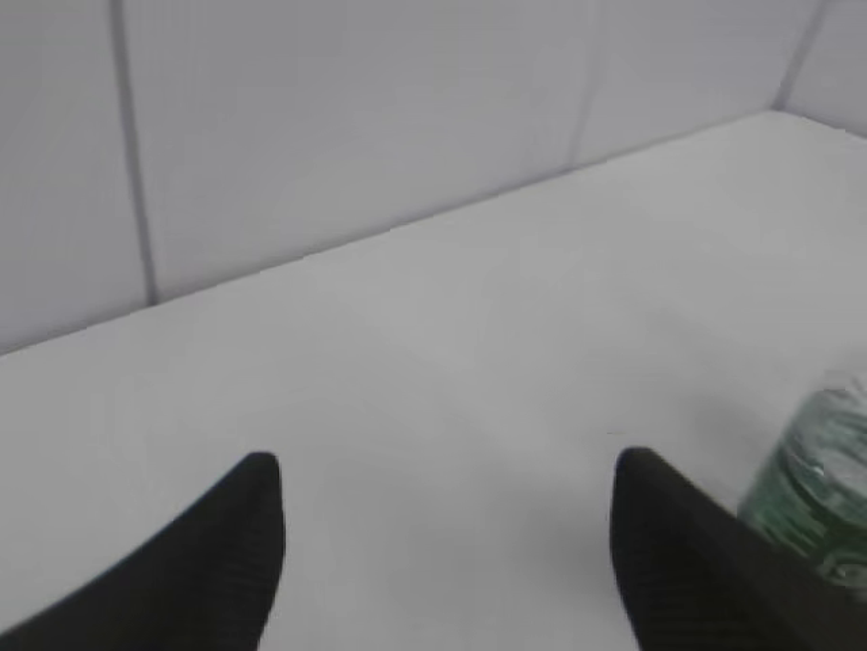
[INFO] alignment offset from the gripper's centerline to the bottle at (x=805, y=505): right: 5 in / down: 3 in
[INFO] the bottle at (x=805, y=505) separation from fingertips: 7 in
